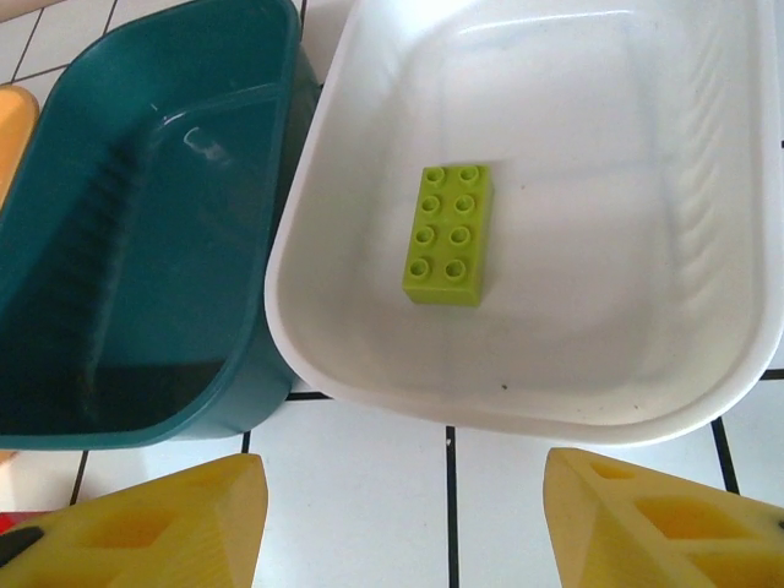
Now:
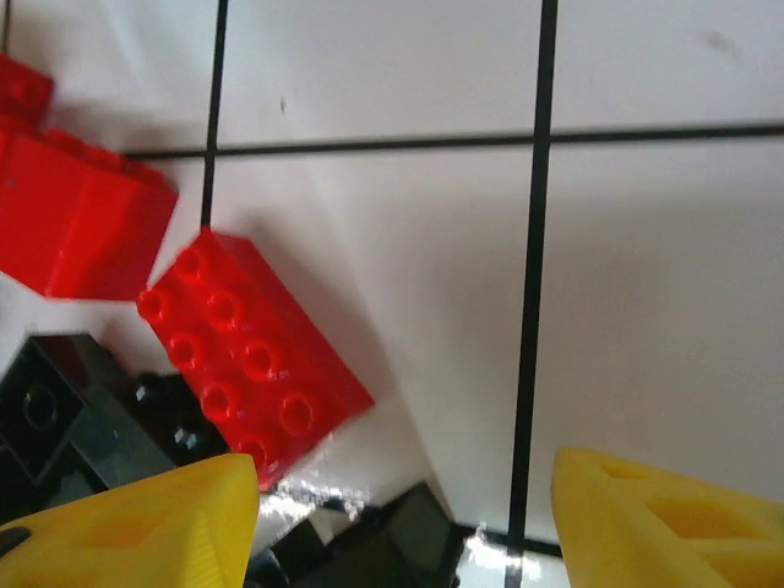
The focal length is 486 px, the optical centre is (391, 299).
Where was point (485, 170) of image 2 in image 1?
out of view
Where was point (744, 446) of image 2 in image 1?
out of view
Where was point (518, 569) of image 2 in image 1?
out of view
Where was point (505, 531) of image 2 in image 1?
out of view
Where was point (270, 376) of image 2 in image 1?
moved
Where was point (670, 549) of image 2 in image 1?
on the gripper
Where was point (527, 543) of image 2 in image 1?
out of view
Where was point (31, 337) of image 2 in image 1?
out of view
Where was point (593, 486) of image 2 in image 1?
on the gripper
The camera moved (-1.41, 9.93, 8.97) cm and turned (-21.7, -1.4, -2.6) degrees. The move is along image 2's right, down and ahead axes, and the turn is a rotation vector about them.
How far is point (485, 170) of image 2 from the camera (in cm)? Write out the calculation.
In image 1: out of view, so can't triangulate
Depth ≈ 12.4 cm
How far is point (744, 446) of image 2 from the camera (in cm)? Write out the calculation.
In image 1: out of view, so can't triangulate
Depth ≈ 10.4 cm
